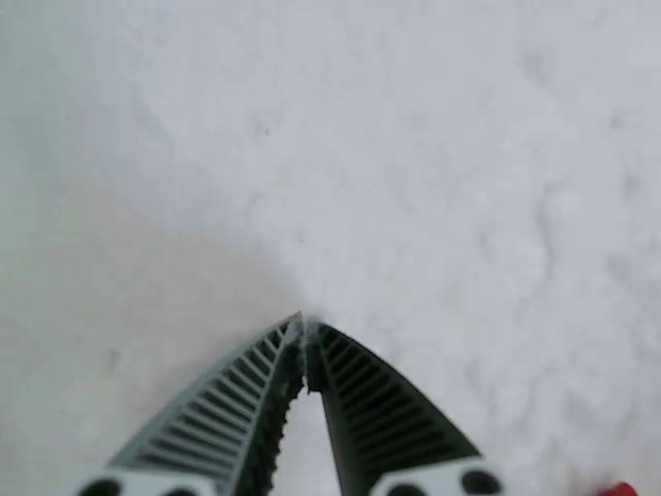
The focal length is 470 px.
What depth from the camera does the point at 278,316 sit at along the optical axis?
0.137 metres

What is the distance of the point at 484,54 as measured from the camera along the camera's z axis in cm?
13.0

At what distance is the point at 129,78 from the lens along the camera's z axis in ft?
0.433

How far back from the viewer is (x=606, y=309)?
0.136 metres

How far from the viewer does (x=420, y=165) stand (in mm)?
133

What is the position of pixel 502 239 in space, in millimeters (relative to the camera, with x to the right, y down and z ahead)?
(50, -3, 135)

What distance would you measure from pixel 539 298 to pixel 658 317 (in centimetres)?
3.5

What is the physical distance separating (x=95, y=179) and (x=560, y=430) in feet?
0.508

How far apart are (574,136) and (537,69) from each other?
0.022 metres

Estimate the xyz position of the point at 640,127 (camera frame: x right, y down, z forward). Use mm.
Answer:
(88, -34, 132)

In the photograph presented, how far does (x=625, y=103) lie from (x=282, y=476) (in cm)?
14.7

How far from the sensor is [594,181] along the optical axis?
13.3cm

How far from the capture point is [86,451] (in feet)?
0.464

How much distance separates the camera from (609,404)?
0.139 metres

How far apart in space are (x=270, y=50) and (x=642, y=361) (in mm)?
141

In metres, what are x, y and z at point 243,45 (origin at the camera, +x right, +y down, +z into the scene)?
(-0.024, -0.057, 0.131)

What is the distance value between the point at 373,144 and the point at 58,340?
10.9 cm

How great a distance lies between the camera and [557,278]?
136mm
